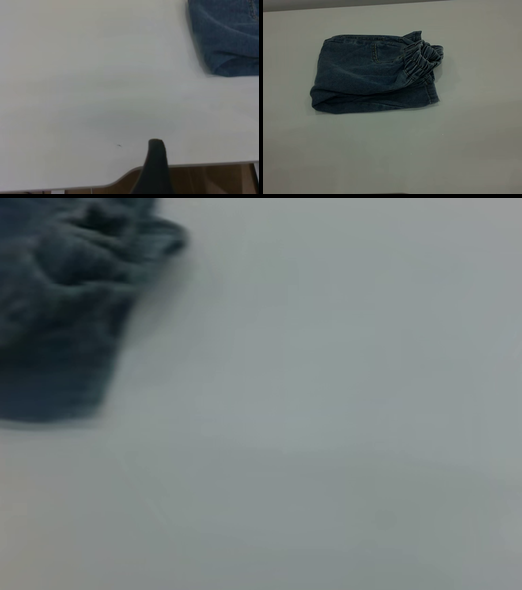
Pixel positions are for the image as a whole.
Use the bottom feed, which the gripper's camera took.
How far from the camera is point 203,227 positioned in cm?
59.9

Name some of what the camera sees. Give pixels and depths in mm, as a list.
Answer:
- waistband (104, 225): 515 mm

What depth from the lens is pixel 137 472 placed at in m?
0.474

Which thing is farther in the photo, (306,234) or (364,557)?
(306,234)

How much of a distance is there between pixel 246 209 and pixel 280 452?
213 millimetres

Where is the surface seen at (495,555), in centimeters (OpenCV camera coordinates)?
(12.6, 8.7, 44.0)

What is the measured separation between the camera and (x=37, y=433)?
0.493m

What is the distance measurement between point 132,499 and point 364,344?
6.98 inches

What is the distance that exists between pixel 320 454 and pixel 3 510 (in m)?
0.181

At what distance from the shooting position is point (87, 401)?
49.9 cm

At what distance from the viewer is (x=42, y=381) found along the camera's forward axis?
497 mm

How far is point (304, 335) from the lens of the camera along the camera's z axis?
0.532 meters

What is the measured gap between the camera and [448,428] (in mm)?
490

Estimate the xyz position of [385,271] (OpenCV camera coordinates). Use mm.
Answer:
(84, -82, 566)

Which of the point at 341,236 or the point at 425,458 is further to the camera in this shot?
the point at 341,236

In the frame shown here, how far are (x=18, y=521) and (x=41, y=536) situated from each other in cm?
1.7

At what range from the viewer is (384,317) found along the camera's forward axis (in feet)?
1.776
